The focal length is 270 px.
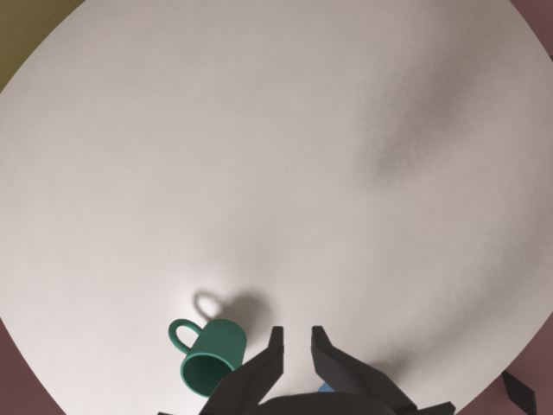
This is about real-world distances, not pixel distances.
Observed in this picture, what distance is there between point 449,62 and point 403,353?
46.6 centimetres

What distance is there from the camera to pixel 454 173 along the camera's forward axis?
341mm

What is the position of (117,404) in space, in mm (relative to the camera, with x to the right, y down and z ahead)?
(-290, 357, 345)

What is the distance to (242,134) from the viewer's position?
342 millimetres

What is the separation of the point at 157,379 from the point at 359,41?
0.604 m

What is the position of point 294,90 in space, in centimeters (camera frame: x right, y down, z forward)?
(2.4, -15.6, 34.1)

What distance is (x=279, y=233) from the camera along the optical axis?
34.2 cm

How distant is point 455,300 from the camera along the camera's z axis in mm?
341

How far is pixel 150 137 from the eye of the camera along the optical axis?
0.343 meters

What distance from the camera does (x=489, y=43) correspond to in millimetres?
339

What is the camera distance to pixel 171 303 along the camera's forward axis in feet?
1.127

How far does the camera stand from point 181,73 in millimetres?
342

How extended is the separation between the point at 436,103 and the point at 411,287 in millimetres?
273

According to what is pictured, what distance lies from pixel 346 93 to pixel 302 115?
0.069m
